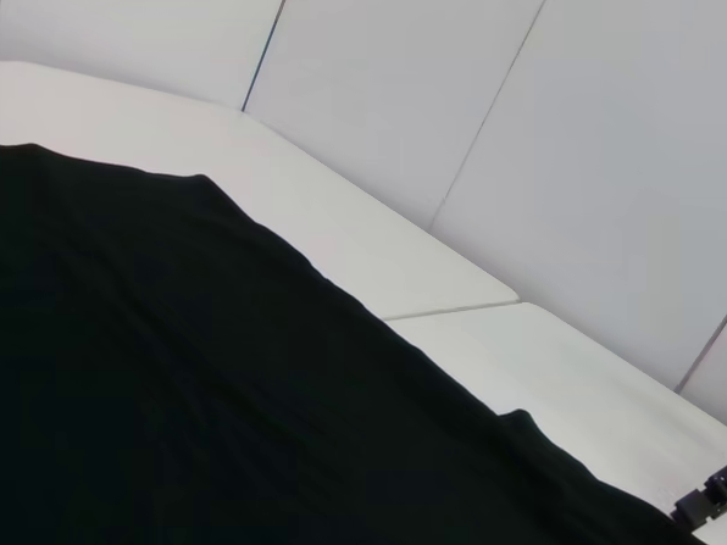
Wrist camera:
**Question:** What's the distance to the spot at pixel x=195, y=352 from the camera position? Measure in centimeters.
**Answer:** About 47.7 centimeters from the camera.

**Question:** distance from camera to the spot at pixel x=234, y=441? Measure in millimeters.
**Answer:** Roughly 413 millimeters from the viewpoint.

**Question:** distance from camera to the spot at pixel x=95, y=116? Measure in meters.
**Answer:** Maybe 0.832 meters.

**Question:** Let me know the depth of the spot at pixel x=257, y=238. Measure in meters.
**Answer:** The depth is 0.693 meters.

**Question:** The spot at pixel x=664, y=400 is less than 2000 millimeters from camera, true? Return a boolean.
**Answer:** True

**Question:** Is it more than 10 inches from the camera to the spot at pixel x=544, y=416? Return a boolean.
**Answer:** True

